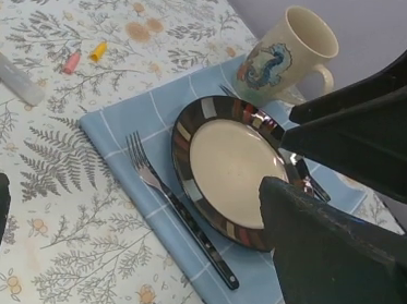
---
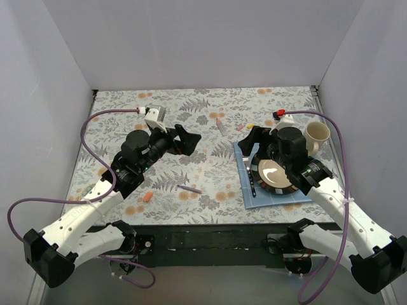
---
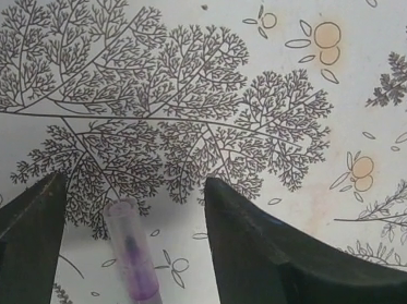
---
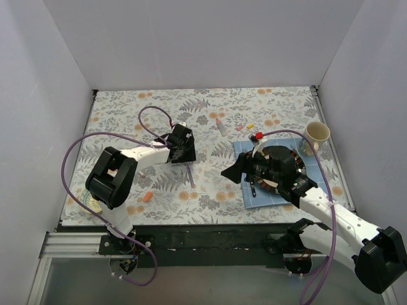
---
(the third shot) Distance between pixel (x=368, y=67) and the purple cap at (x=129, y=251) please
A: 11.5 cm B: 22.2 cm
A
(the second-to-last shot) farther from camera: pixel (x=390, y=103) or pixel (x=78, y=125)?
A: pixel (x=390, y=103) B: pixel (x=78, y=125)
A
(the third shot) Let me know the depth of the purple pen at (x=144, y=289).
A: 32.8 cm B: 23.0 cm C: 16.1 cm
C
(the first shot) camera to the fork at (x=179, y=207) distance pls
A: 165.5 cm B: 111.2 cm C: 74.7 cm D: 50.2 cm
D
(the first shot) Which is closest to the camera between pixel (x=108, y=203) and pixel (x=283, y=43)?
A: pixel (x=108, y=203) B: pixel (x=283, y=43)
A
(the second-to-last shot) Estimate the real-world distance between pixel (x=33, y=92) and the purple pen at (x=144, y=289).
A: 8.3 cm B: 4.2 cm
A
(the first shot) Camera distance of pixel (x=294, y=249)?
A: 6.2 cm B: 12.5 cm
B
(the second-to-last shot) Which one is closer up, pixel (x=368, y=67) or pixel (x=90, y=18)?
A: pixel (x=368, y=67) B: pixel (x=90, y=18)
B
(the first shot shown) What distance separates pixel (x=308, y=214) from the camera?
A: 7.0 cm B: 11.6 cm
B
